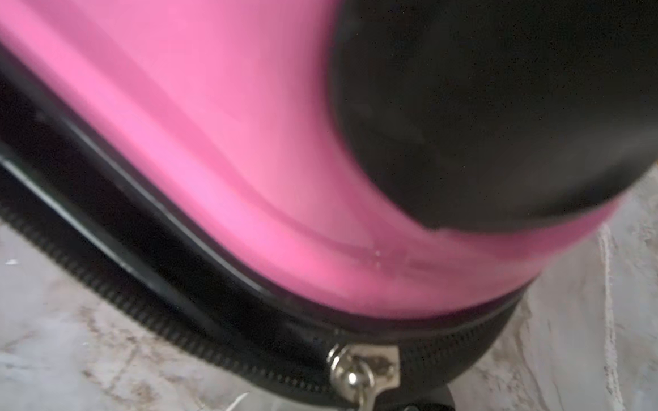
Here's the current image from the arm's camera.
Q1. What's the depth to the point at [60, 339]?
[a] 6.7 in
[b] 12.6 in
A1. [a] 6.7 in

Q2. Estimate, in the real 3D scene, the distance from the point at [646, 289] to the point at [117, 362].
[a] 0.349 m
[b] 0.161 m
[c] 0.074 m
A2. [a] 0.349 m

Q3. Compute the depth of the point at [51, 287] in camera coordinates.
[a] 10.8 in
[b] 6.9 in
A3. [b] 6.9 in

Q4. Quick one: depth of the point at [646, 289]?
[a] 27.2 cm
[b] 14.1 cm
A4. [a] 27.2 cm

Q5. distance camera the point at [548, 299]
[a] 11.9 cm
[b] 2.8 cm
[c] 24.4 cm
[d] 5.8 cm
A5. [c] 24.4 cm

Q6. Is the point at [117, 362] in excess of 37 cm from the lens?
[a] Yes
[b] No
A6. [b] No

